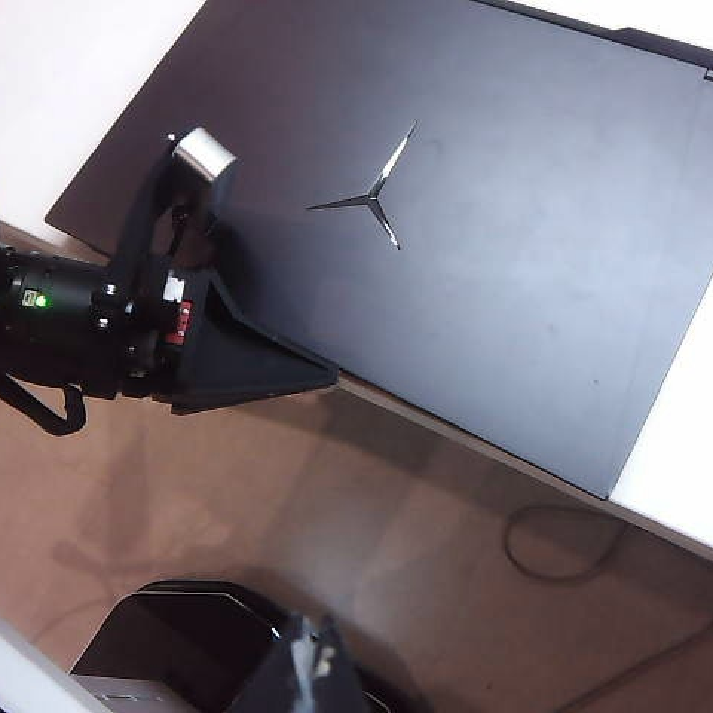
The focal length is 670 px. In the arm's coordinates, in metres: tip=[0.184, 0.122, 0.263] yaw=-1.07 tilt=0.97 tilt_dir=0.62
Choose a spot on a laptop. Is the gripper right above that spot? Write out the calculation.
Laptop: at (489, 199)
Where the gripper would land: (489, 645)
Error right in the picture ≈ 0.032 m
Error up in the picture ≈ 0.224 m
Picture right, in the arm's axes = (cos(yaw), sin(yaw)) = (cos(-1.07), sin(-1.07)) = (0.480, -0.877)
Picture up, in the arm's axes = (-sin(yaw), cos(yaw)) = (0.877, 0.480)
Move = error right × picture right + error up × picture up = 0.032 × (0.480, -0.877) + 0.224 × (0.877, 0.480) = (0.212, 0.079) m
Target = tip + move = (0.184, 0.122) + (0.212, 0.079) = (0.396, 0.201) m
Distance to move = √(0.212² + 0.079²) = 0.226 m
Lined up (within 0.02 m)? 0.226 ≥ 0.02, so no
